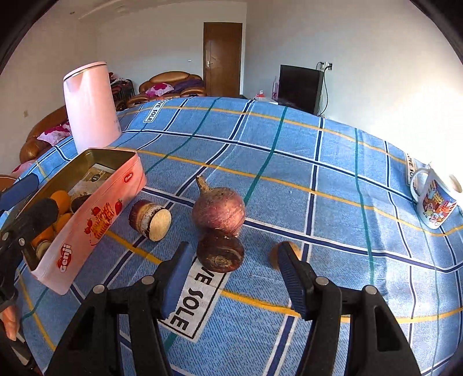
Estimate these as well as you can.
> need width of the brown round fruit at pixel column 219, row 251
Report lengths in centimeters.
3.7 cm.
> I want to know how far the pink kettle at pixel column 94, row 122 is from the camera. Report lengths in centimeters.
28.3 cm.
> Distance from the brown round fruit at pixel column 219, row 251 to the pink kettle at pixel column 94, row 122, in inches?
16.0 in.
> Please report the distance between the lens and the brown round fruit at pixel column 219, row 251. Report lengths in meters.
0.127 m.
